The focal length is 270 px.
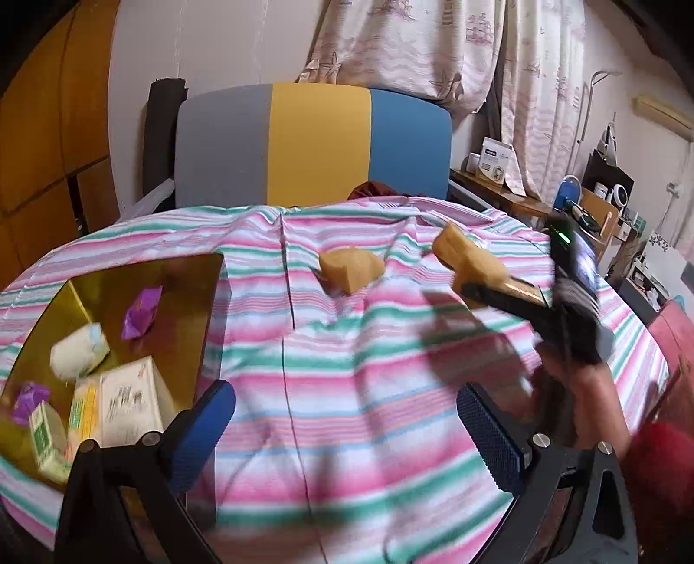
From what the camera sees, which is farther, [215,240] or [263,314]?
[215,240]

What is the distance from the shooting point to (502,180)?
3.517ft

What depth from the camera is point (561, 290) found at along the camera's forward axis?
15.2 centimetres

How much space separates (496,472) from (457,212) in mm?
678

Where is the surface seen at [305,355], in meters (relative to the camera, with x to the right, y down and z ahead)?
(-0.036, 0.047, 0.237)

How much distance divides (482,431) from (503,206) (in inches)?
45.64

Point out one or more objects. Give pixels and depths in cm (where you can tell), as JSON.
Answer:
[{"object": "gold-lined box", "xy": [182, 313], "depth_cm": 27.3}, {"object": "cluttered shelf", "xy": [599, 208]}, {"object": "sponge", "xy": [471, 260], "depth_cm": 28.1}]

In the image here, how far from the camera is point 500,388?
0.762 ft

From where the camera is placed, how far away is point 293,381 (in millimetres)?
216

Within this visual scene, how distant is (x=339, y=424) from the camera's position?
19.7cm

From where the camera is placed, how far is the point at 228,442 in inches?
6.70

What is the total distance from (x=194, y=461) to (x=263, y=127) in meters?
1.015

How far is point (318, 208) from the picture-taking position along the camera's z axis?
47.8 cm

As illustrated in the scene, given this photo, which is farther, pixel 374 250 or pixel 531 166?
pixel 531 166

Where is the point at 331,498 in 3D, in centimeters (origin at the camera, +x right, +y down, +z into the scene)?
(-0.9, 13.3, 14.7)

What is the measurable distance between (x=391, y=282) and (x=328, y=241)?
0.165 m

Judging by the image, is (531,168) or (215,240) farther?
(531,168)

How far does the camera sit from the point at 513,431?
0.223ft
